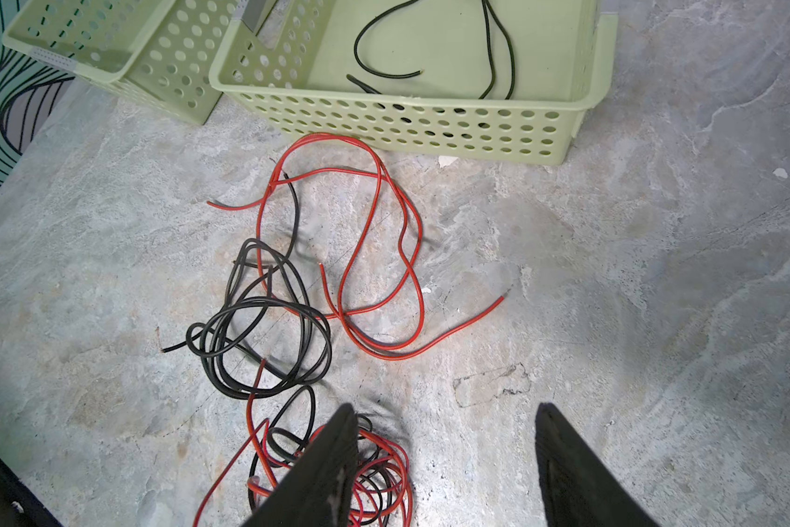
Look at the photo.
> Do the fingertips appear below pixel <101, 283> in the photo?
Yes.
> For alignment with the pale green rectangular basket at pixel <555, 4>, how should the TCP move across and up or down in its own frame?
Aligning the claw with the pale green rectangular basket at pixel <555, 4> in the gripper frame takes 10.9cm right and 14.6cm up.
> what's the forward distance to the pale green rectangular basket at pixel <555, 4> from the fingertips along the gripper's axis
Looks like 31.1cm.
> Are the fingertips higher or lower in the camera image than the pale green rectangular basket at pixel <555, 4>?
The fingertips are lower in the camera image.
